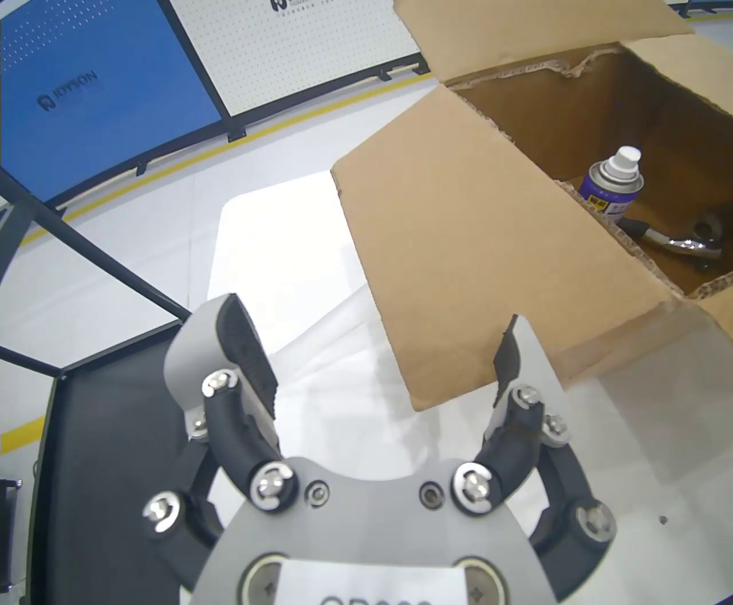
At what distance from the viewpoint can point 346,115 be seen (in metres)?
1.817

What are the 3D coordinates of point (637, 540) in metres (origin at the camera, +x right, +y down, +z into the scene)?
(0.194, 0.175, 0.173)

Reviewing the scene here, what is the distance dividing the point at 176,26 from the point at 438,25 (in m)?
2.082

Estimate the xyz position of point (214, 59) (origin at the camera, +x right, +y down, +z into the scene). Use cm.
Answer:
(-97.1, -149.2, 156.6)

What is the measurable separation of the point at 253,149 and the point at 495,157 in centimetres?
208.3

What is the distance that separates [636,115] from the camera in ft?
0.913

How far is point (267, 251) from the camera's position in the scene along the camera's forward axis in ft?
1.267

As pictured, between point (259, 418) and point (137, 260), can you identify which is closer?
point (259, 418)

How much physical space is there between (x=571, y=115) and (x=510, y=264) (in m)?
0.267

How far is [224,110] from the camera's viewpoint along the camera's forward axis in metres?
1.799

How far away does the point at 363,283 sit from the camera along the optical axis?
1.081 ft

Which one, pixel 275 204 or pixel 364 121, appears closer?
pixel 275 204

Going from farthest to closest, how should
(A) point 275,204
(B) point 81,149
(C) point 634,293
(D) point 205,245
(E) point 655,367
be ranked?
1. (B) point 81,149
2. (D) point 205,245
3. (A) point 275,204
4. (E) point 655,367
5. (C) point 634,293

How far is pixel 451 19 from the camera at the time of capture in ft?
0.767

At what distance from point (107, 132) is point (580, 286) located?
8.529 feet

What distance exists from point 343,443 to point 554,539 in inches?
8.20

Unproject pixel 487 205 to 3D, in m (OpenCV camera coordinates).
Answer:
(0.064, -0.054, 0.152)

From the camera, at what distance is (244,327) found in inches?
4.05

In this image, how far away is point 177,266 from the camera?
52.42 inches

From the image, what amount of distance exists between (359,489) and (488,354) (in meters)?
0.087

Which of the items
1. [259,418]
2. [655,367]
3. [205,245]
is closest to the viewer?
[259,418]

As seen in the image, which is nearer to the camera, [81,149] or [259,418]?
[259,418]

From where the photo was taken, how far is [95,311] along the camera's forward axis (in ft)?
4.113
